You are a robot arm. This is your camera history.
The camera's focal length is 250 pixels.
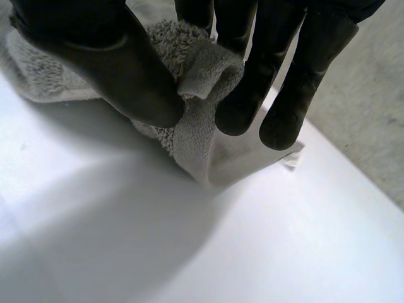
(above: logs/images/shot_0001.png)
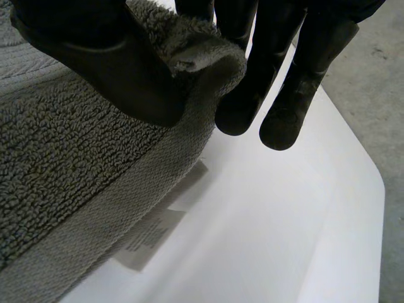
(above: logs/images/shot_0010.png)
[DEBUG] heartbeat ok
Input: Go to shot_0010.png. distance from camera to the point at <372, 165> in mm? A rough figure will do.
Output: 498 mm
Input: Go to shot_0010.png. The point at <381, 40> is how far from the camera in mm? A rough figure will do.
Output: 426 mm
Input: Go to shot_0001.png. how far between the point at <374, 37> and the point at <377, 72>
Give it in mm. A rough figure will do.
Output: 64 mm
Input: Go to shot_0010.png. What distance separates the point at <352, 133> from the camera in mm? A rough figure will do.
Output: 501 mm
